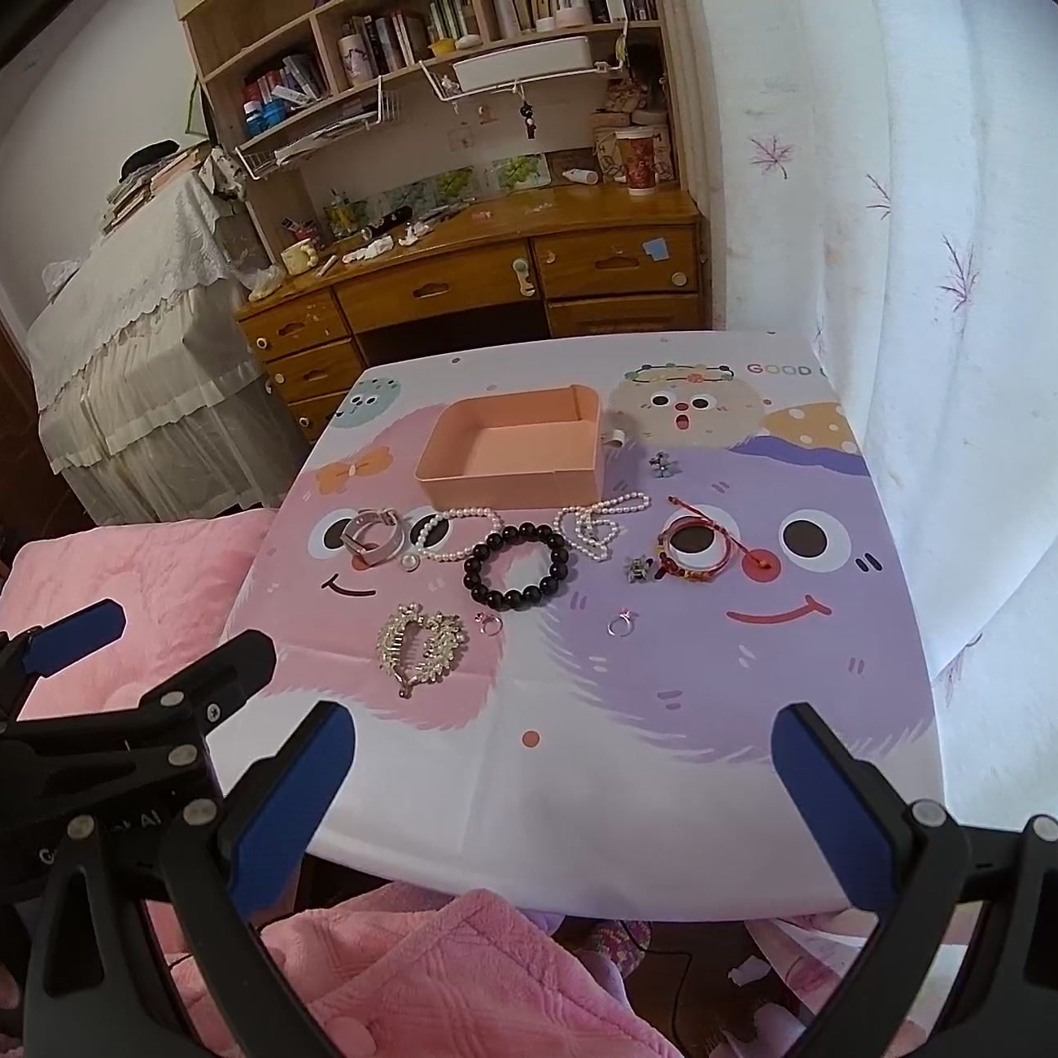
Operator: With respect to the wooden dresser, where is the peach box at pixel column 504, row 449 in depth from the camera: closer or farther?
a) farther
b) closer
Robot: b
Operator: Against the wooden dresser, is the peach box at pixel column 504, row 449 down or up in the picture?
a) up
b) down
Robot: b
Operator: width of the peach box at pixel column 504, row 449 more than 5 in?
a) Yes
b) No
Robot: a
